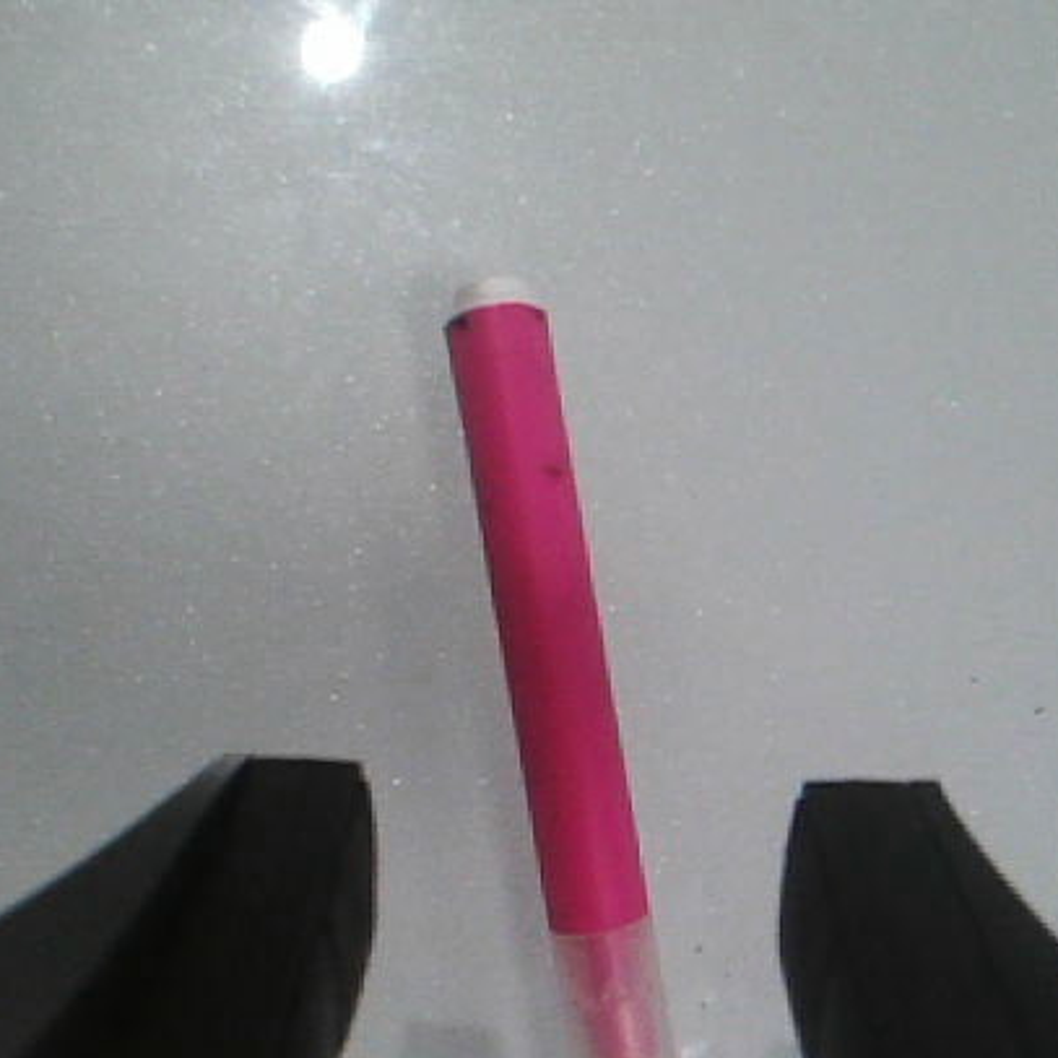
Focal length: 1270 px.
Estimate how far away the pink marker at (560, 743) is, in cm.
18.1
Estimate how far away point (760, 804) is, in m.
0.199
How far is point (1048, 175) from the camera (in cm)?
21.2
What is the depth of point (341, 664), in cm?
19.6
